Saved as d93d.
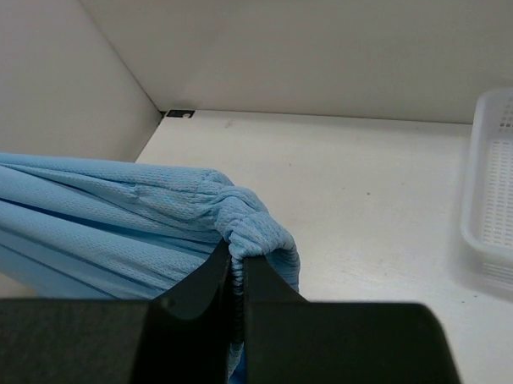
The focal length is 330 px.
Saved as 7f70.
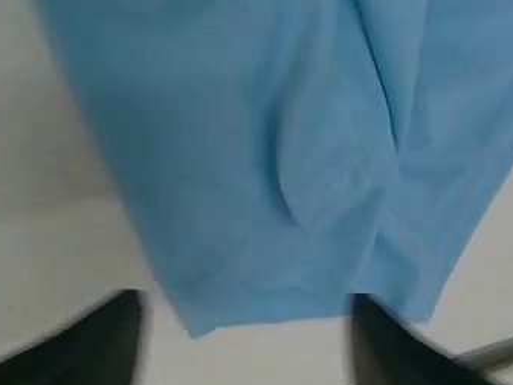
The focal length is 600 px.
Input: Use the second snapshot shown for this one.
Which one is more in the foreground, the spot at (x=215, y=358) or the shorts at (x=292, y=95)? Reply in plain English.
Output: The shorts at (x=292, y=95) is closest.
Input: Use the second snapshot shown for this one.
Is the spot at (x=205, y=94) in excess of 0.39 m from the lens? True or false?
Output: False.
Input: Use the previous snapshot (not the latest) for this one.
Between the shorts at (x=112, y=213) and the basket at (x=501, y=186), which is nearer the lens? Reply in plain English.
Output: Pretty sure it's the shorts.
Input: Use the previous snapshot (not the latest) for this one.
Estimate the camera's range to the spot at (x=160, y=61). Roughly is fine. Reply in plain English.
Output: The spot at (x=160, y=61) sits about 0.94 m away.
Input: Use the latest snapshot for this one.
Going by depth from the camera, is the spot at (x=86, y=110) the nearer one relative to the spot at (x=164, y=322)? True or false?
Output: True.
